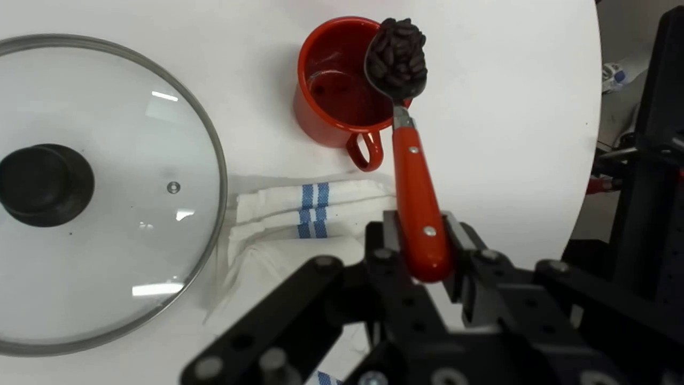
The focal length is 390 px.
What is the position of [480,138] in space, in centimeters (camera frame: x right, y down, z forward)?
(14.4, -5.7, 40.6)

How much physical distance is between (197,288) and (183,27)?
0.231 meters

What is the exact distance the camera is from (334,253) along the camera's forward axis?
0.328 meters

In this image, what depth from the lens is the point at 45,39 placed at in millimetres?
319

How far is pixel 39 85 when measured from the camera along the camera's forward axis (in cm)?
31.7

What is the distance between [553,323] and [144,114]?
1.108 ft

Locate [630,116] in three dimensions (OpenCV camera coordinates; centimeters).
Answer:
(97.9, -26.0, 133.3)

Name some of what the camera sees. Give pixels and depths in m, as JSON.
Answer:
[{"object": "slim orange-red-handled metal spoon", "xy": [411, 169], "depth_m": 0.179}, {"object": "round red mug", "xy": [320, 128], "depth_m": 0.316}]

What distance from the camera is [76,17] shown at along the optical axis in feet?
1.092

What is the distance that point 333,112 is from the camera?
0.365m

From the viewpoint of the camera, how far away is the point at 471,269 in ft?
0.441

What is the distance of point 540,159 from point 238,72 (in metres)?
0.322

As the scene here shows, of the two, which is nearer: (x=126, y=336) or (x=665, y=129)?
(x=126, y=336)

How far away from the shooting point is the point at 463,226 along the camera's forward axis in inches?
6.14

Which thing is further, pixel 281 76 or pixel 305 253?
pixel 281 76

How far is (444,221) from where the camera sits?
0.167 m

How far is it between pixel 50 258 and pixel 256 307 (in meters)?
0.286

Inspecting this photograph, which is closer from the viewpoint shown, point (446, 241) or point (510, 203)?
point (446, 241)
